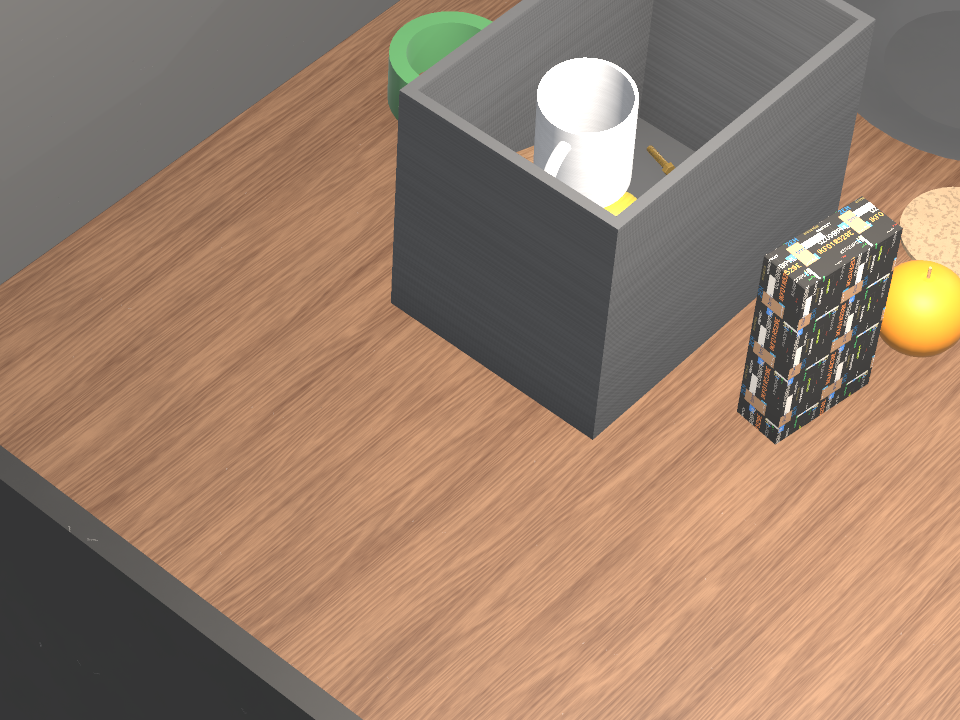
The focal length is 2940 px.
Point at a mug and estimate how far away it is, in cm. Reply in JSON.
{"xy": [587, 110], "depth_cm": 217.4}
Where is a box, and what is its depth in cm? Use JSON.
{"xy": [818, 319], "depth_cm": 208.6}
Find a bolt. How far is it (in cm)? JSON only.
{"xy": [660, 160], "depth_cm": 234.9}
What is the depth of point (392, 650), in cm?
202.4
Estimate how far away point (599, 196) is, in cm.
214.8
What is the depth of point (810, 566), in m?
2.092
